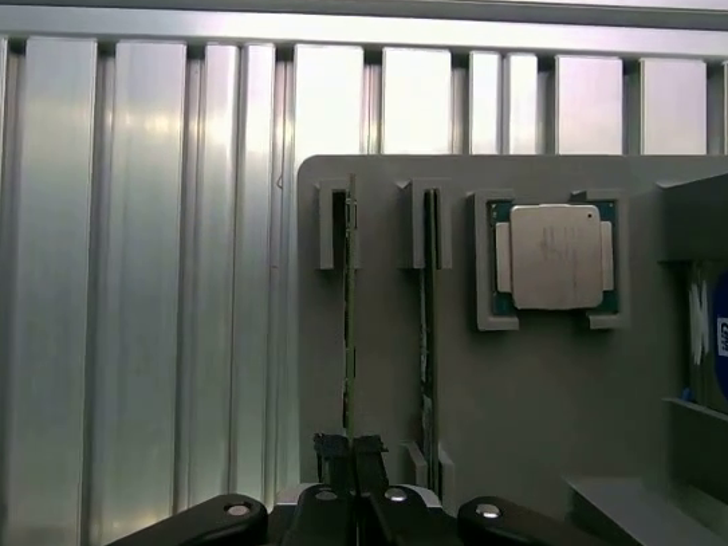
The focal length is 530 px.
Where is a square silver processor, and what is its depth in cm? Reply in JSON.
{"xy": [553, 268], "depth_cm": 21.5}
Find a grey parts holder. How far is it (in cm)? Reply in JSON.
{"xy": [549, 395], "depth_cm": 22.6}
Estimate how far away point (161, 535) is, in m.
0.091
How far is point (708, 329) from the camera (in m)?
0.213
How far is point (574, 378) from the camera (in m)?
0.227
